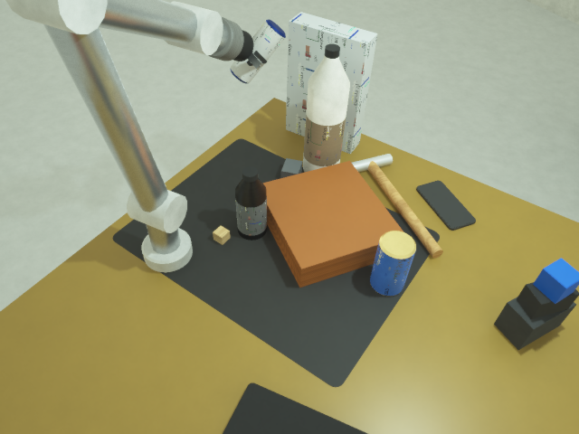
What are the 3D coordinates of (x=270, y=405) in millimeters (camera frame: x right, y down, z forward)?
(-31, 300, 790)

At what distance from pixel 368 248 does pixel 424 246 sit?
14.8 centimetres

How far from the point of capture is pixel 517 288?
975mm

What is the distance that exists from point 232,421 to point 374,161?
682mm

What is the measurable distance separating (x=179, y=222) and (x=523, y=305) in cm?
62.5

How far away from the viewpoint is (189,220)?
107.4 centimetres

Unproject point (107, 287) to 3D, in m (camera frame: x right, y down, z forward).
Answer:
(-0.348, 0.136, 0.949)

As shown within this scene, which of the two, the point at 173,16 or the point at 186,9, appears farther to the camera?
the point at 186,9

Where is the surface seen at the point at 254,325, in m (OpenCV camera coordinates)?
(-0.063, 0.198, 0.901)

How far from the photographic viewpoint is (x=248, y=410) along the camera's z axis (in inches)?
30.86

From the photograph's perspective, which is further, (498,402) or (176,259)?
(176,259)

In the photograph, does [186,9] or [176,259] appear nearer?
[186,9]

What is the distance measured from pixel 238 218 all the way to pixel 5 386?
494 mm

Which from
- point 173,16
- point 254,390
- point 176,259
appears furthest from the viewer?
point 176,259

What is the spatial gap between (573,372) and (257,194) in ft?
2.101

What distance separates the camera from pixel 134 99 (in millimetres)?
2749

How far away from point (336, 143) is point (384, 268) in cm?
34.1

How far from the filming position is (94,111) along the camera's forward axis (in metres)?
0.675

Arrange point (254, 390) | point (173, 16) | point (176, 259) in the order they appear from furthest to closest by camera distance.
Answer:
point (176, 259) > point (254, 390) > point (173, 16)

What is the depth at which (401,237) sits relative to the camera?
89.5 centimetres

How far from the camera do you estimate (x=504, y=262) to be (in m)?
1.020

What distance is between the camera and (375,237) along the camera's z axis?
975mm

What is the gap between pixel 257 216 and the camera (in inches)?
39.05
